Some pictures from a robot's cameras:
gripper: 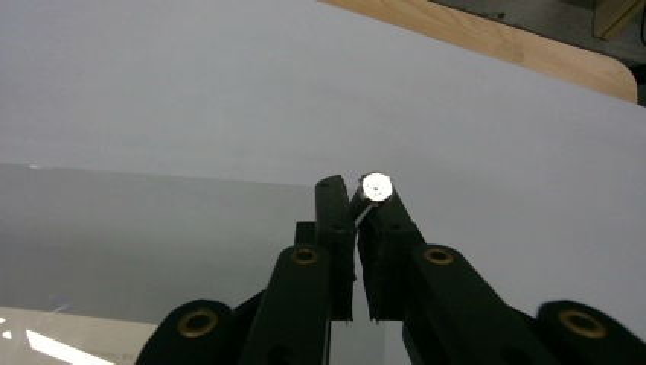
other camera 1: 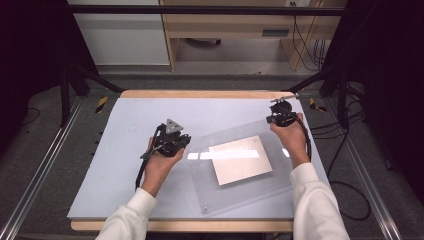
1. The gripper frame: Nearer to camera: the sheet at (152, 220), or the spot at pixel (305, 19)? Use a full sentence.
From the camera's viewpoint, the closer of the sheet at (152, 220) and the spot at pixel (305, 19) is the sheet at (152, 220).
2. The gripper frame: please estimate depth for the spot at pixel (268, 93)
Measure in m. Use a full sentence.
The z-distance from the camera to the spot at pixel (268, 93) is 0.217 metres.
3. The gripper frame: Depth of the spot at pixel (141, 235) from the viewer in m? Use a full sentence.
The spot at pixel (141, 235) lies at roughly 0.175 metres from the camera.
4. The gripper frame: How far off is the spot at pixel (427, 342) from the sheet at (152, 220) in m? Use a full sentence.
As the crow flies, the sheet at (152, 220) to the spot at pixel (427, 342) is 0.160 metres.
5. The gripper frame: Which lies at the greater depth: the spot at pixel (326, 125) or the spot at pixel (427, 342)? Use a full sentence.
Of the spot at pixel (326, 125) and the spot at pixel (427, 342), the more distant from the viewpoint is the spot at pixel (326, 125).
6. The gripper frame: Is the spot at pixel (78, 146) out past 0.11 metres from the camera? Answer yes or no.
Yes.
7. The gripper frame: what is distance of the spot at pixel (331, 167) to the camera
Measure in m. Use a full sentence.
The depth of the spot at pixel (331, 167) is 0.197 metres.
